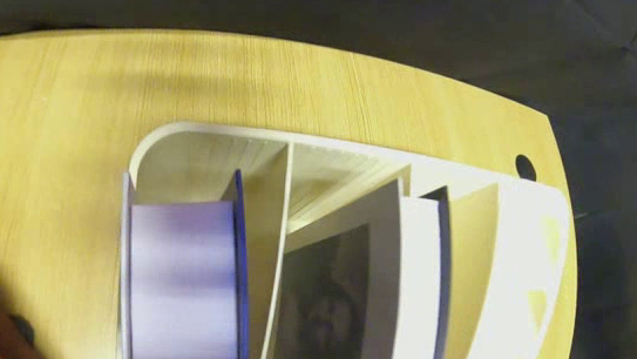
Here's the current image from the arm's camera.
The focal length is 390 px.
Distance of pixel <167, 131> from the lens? 18.8 cm
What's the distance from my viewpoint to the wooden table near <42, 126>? 32.6 cm
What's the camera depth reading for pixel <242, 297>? 11.4 cm
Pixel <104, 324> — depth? 28.2 cm
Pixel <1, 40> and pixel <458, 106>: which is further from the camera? pixel <458, 106>
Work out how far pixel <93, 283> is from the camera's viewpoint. 29.1 cm
